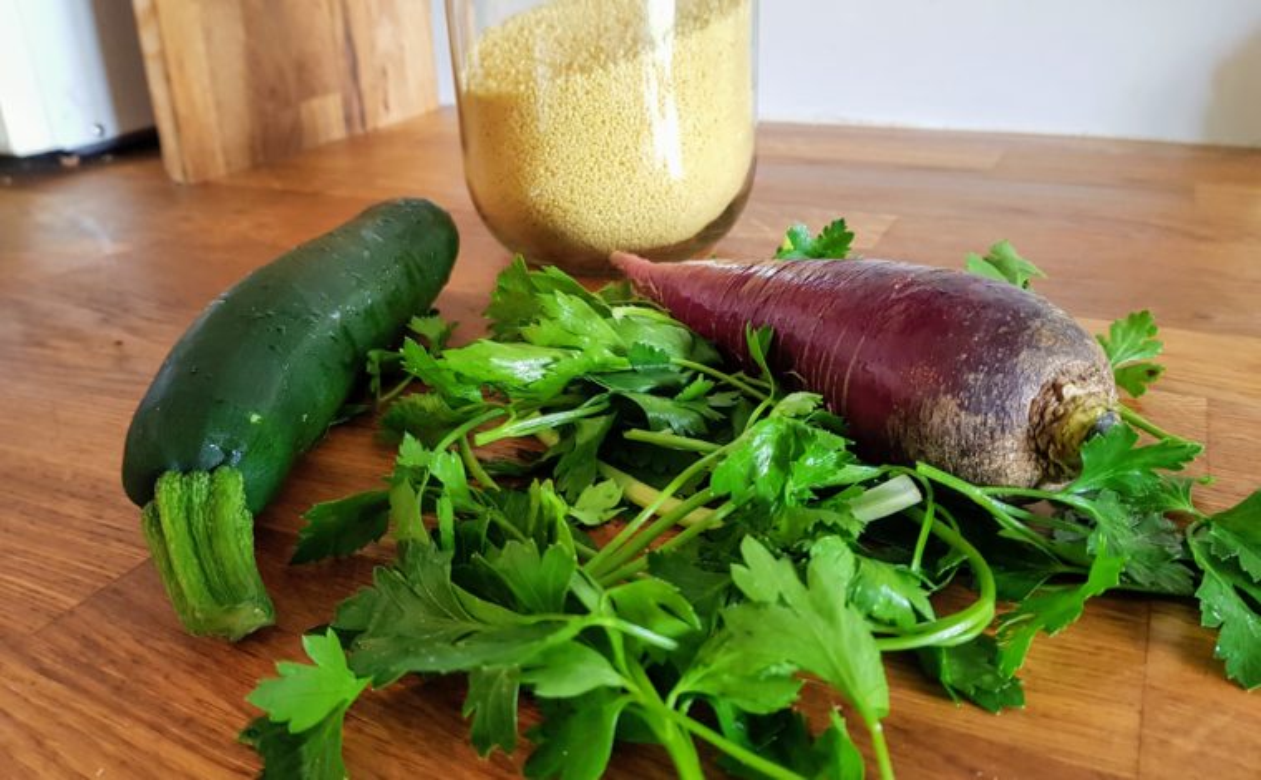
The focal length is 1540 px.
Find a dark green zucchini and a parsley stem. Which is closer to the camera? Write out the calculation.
Dark green zucchini: pixel (269, 399), depth ≈ 46.7 cm
Parsley stem: pixel (654, 507), depth ≈ 41.3 cm
Compare the depths: 41.3 < 46.7
Closer to the camera: parsley stem
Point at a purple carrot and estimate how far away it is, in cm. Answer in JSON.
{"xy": [911, 357], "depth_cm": 43.1}
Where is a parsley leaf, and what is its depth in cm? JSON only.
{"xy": [437, 624], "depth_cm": 36.4}
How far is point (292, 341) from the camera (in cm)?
49.1
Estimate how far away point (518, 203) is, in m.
0.619
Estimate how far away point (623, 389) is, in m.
0.458
